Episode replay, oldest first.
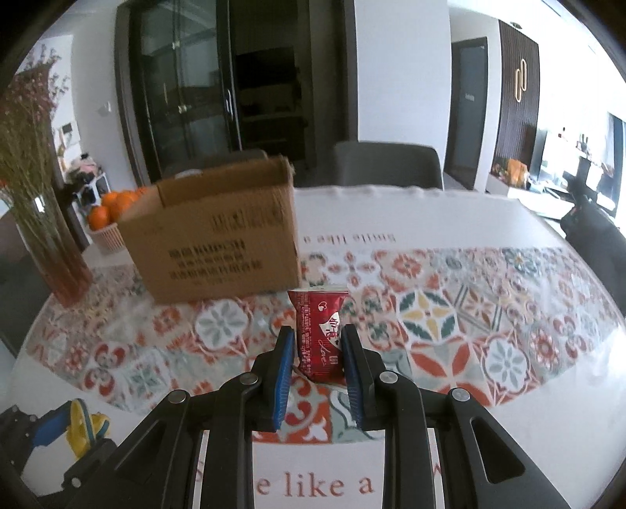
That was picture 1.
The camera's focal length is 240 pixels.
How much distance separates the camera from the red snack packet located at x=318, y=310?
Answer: 121 mm
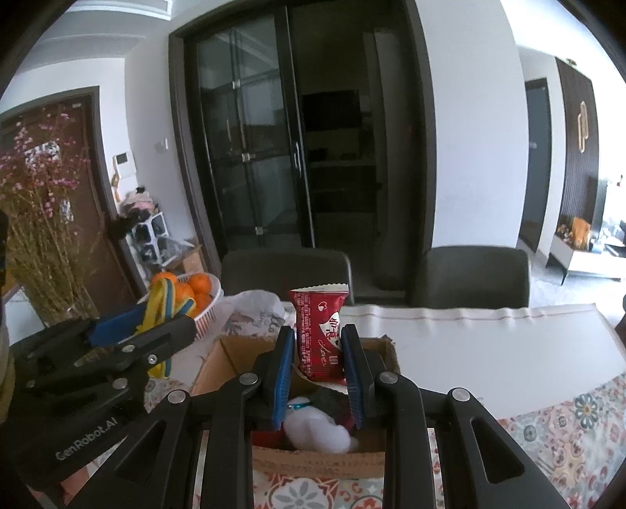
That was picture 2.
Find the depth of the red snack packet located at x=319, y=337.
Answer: 112 mm
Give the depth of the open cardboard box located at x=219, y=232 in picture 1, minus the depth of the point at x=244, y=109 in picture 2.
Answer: -935 mm
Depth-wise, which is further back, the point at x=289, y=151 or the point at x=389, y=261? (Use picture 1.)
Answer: The point at x=289, y=151
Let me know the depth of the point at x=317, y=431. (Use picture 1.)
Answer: 194 mm
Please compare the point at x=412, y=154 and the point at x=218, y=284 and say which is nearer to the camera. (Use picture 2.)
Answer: The point at x=218, y=284
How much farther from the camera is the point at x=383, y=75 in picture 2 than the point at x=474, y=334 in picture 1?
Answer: 771 mm
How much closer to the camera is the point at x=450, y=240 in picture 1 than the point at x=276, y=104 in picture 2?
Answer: 722 mm
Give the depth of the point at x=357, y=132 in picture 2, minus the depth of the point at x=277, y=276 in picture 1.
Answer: 2390 mm
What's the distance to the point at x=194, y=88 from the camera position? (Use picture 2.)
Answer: 1126 mm
